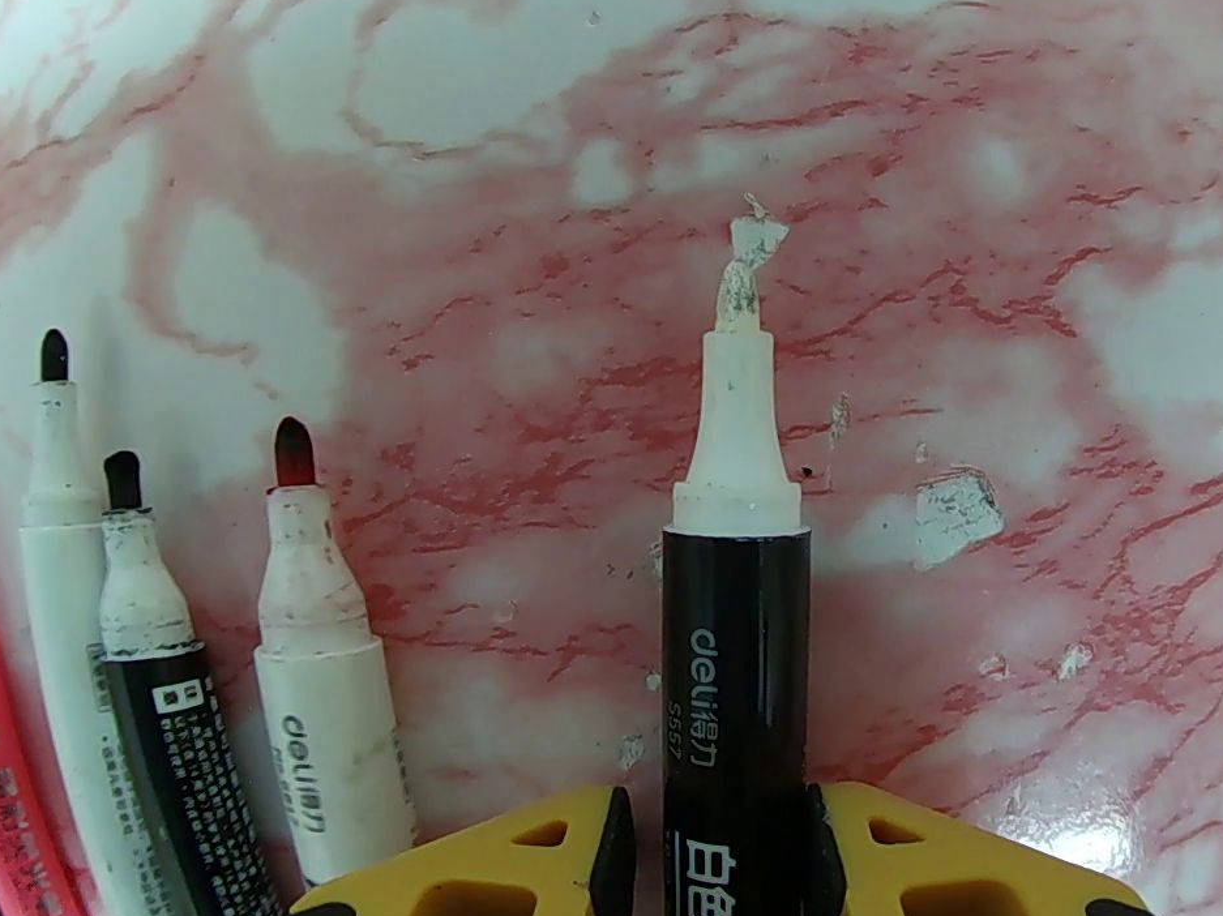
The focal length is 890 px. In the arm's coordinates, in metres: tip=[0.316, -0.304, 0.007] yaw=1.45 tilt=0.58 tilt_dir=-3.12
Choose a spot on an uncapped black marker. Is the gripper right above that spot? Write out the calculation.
Uncapped black marker: pixel (739, 679)
Spot straight below the gripper: (667, 790)
Offset right in the image: about 0.008 m
Offset up in the image: about 0.017 m
Image right, in the arm's axes = (cos(yaw), sin(yaw)) = (cos(1.45), sin(1.45)) = (0.121, 0.993)
Image up, in the arm's axes = (-sin(yaw), cos(yaw)) = (-0.993, 0.121)
Move = offset right * image right + offset up * image up = 0.008 * (0.121, 0.993) + 0.017 * (-0.993, 0.121) = (-0.016, 0.010) m
Target = tip + move = (0.316, -0.304) + (-0.016, 0.010) = (0.300, -0.294) m
Distance to move = sqrt((-0.016)^2 + 0.010^2) = 0.019 m
Lined up (within 0.02 m)? 0.019 < 0.02, so yes
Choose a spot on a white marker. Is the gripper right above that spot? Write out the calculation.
White marker: pixel (60, 523)
Spot straight below the gripper: (667, 790)
Offset right in the image: about -0.080 m
Offset up in the image: about 0.028 m
Image right, in the arm's axes = (cos(yaw), sin(yaw)) = (cos(1.45), sin(1.45)) = (0.121, 0.993)
Image up, in the arm's axes = (-sin(yaw), cos(yaw)) = (-0.993, 0.121)
Move = offset right * image right + offset up * image up = -0.080 * (0.121, 0.993) + 0.028 * (-0.993, 0.121) = (-0.037, -0.076) m
Target = tip + move = (0.316, -0.304) + (-0.037, -0.076) = (0.279, -0.380) m
Distance to move = sqrt((-0.037)^2 + (-0.076)^2) = 0.085 m
Lined up (within 0.02 m)? 0.085 >= 0.02, so no
